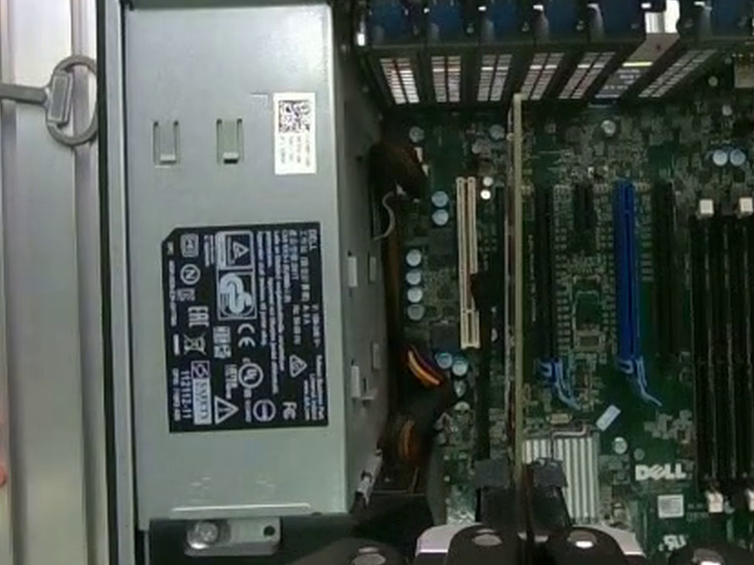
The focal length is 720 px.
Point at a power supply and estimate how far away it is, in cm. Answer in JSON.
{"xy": [237, 325], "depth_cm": 22.4}
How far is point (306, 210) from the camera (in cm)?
22.6
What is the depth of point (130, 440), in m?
0.221
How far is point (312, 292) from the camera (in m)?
0.225
